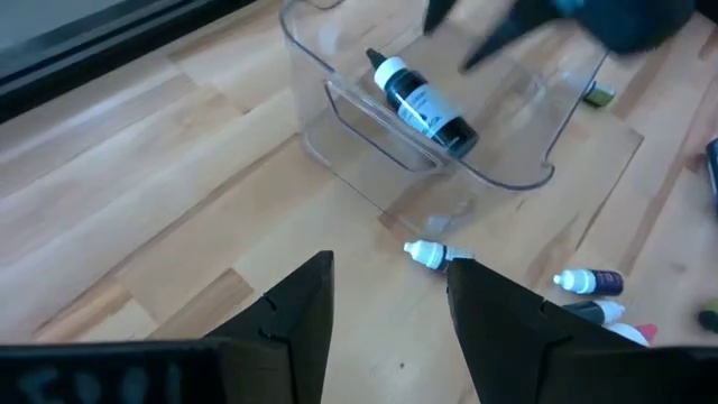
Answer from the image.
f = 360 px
(1) Which way should I jog the tool to line it up with the small white-capped bottle at column 432, row 254, left or right?
A. right
B. left
Solution: A
(2) In the image seen by the wrist camera, must the arm shift upward or downward to aim at the white cap at column 393, row 65?
A. up
B. down
Solution: A
(3) How far forward must the end effector still travel before its fingertips draw even with the small white-capped bottle at column 432, row 254?
A. 8.3 centimeters
B. 12.6 centimeters
Solution: B
(4) Compute the distance along the gripper's forward axis from the finger tips to the white cap at column 393, row 65.
A. 22.1 centimeters
B. 12.2 centimeters
Solution: A
